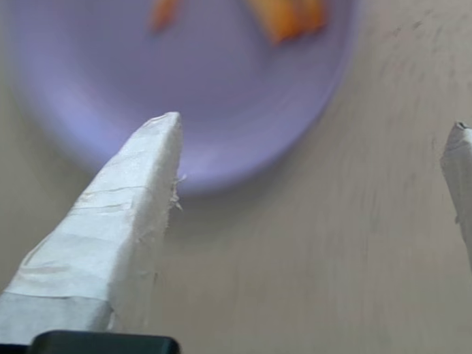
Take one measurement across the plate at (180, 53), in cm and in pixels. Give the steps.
Real size ≈ 20.2 cm
Opposite edges: (7, 53), (350, 53)
Apparent size = 350 - 7 = 343 px
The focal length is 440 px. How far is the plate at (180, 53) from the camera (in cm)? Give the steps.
Depth = focal length · real size / apparent size = 440 · 20.2 / 343 = 25.9 cm
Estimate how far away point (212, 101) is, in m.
0.27
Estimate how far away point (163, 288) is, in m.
0.29
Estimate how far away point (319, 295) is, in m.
0.27
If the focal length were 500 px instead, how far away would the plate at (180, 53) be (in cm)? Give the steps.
Depth = focal length · real size / apparent size = 500 · 20.2 / 343 = 29.4 cm
